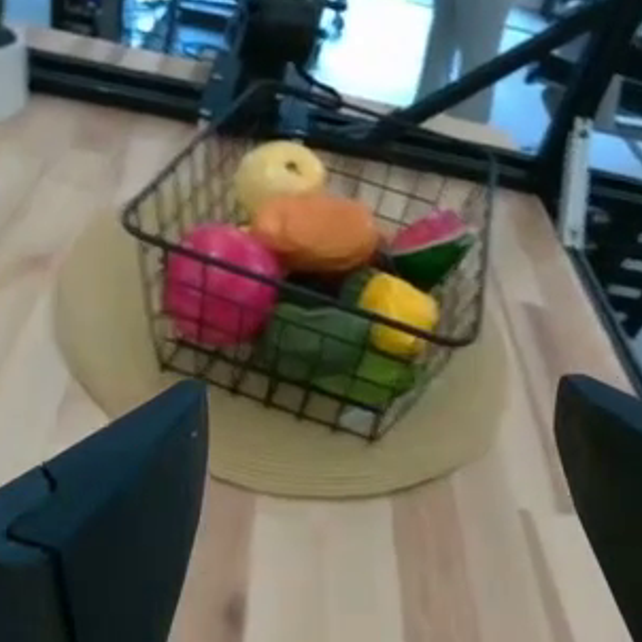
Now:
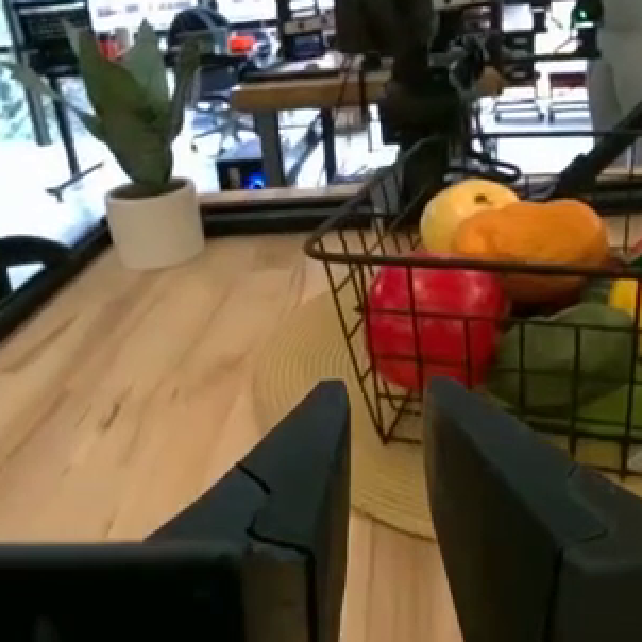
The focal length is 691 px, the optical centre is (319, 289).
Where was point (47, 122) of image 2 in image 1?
out of view
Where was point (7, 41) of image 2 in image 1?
out of view
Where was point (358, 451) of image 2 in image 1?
[138, 374]
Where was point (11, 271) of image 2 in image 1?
out of view
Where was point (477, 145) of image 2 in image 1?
[310, 74]
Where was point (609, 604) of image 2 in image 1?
on the gripper
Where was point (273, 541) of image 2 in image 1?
on the gripper
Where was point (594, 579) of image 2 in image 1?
on the gripper
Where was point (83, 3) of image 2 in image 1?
out of view
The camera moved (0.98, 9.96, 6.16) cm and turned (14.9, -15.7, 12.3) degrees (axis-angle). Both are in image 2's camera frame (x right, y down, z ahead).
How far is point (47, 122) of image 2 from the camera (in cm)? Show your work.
Same point in image 1: out of view, so can't triangulate
Depth ≈ 477.0 cm
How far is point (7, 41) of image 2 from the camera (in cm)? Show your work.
Same point in image 1: out of view, so can't triangulate
Depth ≈ 455.0 cm
